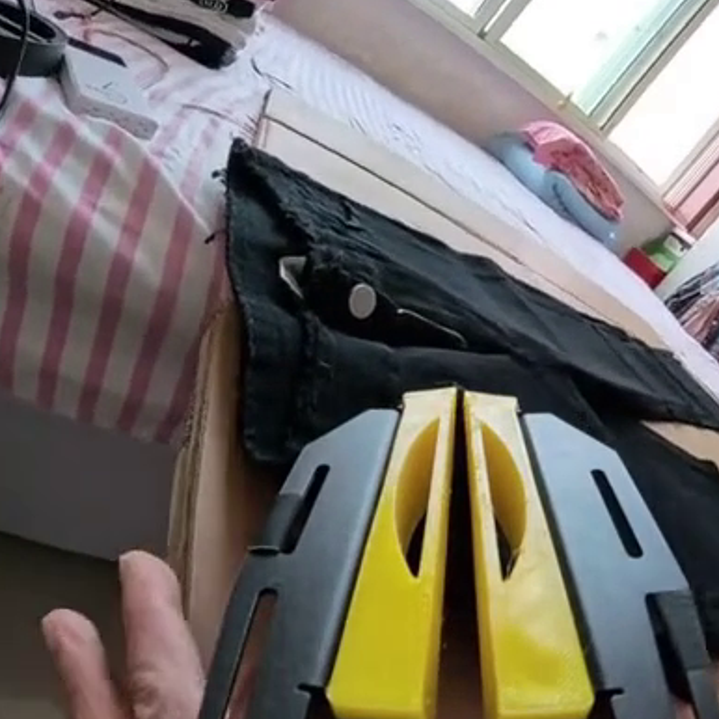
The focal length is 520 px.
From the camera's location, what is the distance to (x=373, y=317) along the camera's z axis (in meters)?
0.411

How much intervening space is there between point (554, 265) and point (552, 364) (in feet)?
2.552

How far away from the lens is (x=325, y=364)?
0.330m

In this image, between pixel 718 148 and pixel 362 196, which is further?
pixel 718 148

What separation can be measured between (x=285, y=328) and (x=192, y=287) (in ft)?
0.562

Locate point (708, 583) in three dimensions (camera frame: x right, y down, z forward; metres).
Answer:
(0.360, 0.235, 0.434)

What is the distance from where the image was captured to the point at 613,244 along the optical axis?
287.3 centimetres

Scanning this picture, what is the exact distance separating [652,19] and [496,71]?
1.444 m

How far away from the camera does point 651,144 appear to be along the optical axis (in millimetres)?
3461

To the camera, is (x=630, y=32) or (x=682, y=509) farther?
(x=630, y=32)

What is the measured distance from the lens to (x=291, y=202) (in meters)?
0.509

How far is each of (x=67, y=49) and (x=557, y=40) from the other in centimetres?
343.5

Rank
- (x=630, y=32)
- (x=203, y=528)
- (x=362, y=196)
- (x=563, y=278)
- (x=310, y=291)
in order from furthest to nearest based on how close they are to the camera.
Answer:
(x=630, y=32)
(x=563, y=278)
(x=362, y=196)
(x=310, y=291)
(x=203, y=528)

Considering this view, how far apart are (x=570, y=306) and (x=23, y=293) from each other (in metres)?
0.945

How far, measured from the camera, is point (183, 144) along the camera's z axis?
0.586 m

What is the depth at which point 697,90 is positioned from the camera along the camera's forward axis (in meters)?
3.184

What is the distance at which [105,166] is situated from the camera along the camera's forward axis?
0.454 m

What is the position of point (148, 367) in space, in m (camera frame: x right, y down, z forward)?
(-0.208, 0.006, 0.498)

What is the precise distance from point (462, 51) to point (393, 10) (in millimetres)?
467

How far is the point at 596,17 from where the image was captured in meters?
2.902

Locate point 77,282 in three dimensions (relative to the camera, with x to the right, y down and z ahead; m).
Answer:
(-0.251, -0.069, 0.433)

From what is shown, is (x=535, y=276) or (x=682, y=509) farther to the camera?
(x=535, y=276)

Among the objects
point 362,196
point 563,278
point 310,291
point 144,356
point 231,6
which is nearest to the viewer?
point 310,291
